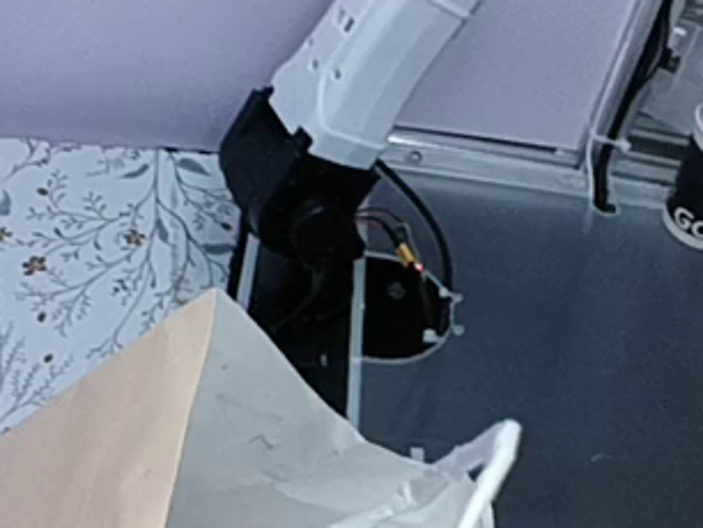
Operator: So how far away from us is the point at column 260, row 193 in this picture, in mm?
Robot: 423 mm
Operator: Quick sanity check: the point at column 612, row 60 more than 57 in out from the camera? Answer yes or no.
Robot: No
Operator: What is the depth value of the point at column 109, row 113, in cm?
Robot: 69.0 cm
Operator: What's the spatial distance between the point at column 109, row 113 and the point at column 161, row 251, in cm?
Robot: 20.1 cm
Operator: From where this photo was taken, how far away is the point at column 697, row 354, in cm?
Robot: 55.3 cm
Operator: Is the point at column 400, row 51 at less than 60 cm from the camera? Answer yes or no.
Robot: Yes
